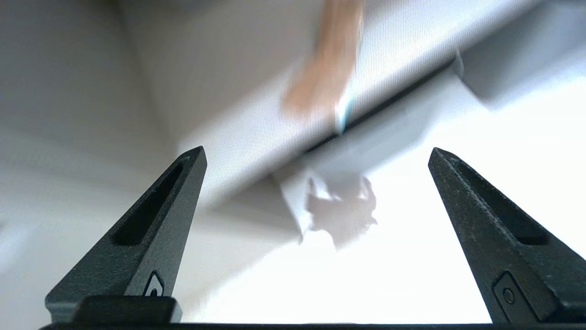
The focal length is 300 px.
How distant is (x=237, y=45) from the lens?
37.5cm

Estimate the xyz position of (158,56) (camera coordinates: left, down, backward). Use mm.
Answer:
(182, -150, -406)

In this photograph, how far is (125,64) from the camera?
42.4cm

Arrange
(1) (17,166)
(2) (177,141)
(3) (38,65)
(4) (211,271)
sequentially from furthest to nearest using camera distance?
(4) (211,271), (2) (177,141), (3) (38,65), (1) (17,166)

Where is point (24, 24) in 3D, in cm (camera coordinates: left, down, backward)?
(26.2, -13.9, -29.3)

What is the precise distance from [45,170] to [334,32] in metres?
0.294

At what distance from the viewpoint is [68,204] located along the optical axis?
0.673 ft

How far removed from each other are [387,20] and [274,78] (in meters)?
0.139

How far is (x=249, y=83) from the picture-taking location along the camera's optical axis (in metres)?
0.353

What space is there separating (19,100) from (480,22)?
415mm

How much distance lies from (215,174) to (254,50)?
158 mm

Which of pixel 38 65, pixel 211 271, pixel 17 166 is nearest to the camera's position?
pixel 17 166

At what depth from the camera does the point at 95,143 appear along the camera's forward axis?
27.4 centimetres

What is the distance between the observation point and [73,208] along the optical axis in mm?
207

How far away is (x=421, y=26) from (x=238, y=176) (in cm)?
25.0

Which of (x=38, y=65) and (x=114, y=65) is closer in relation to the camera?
(x=38, y=65)

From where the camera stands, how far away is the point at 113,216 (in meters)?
0.235

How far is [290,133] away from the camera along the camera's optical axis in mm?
319

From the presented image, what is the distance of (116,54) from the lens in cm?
42.9

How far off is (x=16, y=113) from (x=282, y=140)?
215 millimetres

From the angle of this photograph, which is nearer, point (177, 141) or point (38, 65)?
point (38, 65)

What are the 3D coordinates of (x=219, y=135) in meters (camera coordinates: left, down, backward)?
(0.083, -0.037, -0.343)
